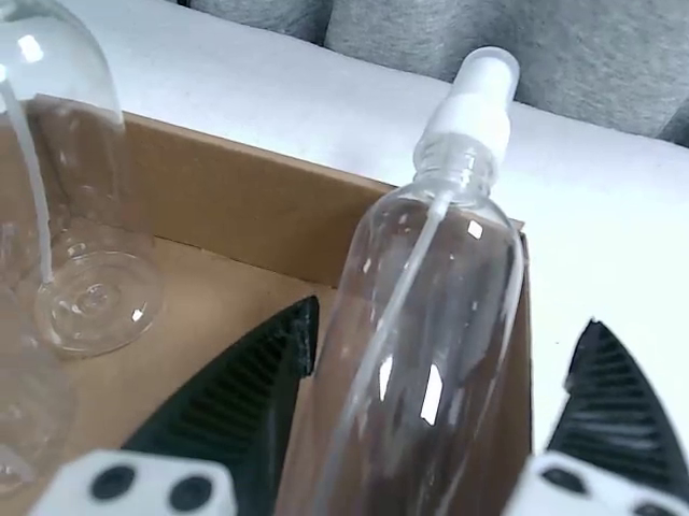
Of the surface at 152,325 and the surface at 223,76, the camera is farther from the surface at 223,76.
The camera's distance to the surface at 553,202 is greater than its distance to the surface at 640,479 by 0.17 metres.
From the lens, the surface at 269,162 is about 0.16 metres away.
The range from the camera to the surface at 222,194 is 0.18 metres.
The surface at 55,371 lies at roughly 0.16 metres from the camera.
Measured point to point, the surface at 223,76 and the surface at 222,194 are 0.13 metres apart.
